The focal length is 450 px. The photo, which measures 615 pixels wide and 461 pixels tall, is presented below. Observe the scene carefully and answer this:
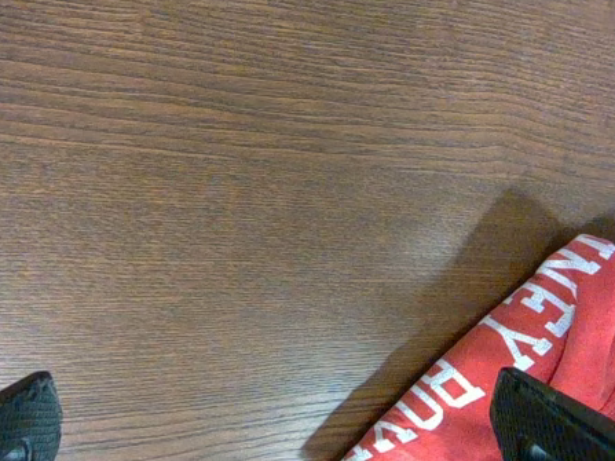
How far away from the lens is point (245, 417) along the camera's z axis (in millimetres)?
245

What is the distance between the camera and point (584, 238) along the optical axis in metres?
0.267

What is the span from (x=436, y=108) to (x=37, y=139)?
198 millimetres

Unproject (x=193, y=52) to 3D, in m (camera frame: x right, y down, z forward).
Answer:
(-0.053, -0.083, 0.206)

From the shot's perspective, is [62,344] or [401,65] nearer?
[62,344]

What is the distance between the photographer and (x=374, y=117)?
0.769 feet

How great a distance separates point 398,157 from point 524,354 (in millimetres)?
127

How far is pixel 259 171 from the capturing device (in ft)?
0.732

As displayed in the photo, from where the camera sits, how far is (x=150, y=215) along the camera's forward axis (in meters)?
0.213

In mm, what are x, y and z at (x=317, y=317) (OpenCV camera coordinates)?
(5, 48, 245)

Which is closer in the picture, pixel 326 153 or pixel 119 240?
pixel 119 240

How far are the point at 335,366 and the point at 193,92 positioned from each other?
0.164 meters

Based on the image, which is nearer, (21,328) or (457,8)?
(21,328)

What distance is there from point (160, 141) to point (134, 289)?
7.4cm

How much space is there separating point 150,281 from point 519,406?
0.177 m

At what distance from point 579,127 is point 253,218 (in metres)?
0.197

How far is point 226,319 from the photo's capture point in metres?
0.232

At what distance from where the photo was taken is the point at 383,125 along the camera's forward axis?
236 mm

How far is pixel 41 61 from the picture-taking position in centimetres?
18.9

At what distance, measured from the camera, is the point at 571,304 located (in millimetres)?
254

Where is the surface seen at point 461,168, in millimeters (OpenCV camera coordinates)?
(85, -34, 253)
